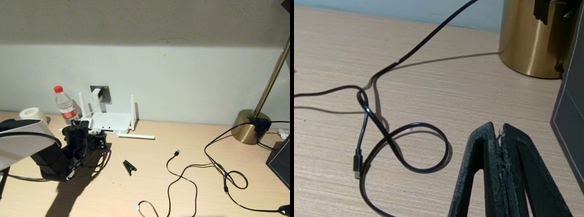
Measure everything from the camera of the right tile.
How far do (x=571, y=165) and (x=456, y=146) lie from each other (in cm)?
11.8

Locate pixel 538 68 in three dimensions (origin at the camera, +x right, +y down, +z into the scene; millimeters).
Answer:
(127, -50, 506)

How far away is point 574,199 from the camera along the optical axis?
0.36 m

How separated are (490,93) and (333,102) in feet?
0.60

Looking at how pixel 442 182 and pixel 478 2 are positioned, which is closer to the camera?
pixel 442 182

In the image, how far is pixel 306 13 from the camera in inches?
25.45

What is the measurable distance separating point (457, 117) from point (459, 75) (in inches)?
3.40

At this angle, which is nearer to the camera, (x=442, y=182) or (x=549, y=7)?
(x=442, y=182)

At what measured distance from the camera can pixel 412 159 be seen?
0.39 metres

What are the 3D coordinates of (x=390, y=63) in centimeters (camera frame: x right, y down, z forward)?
(-6.3, -5.7, 53.1)

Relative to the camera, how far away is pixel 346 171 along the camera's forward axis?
37.7 cm

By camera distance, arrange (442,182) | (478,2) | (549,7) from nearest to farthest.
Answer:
(442,182)
(549,7)
(478,2)

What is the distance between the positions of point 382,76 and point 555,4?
0.738ft

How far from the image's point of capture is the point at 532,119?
445mm

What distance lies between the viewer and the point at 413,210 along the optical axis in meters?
0.34

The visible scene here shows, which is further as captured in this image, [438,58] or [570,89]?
[438,58]

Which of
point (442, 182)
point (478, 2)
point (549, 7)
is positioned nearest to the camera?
point (442, 182)

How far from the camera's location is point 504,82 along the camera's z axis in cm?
50.2

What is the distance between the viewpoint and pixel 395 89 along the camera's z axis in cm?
49.0

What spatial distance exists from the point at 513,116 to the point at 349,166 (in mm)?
189

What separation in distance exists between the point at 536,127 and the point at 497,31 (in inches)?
9.13

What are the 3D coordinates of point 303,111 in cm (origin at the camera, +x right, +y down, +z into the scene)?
(-15.0, 0.4, 45.1)

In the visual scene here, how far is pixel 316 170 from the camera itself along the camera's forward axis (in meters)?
0.38
